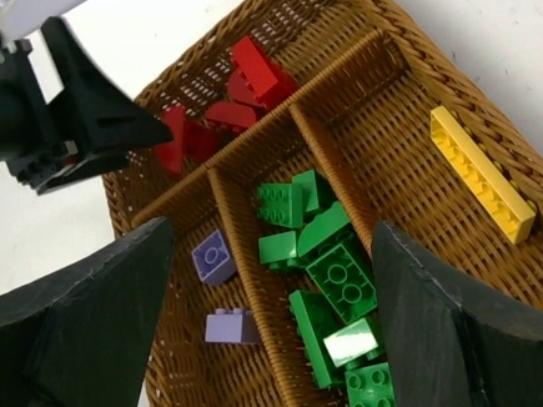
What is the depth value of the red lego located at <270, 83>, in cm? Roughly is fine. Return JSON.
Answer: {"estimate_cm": 37}
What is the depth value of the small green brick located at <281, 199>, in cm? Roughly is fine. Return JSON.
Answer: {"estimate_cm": 35}
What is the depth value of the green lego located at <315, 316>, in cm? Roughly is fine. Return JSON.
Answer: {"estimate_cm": 32}
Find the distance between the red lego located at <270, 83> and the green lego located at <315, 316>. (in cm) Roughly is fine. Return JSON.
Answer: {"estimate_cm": 17}
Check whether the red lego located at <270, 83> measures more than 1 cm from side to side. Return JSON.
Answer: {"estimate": true}
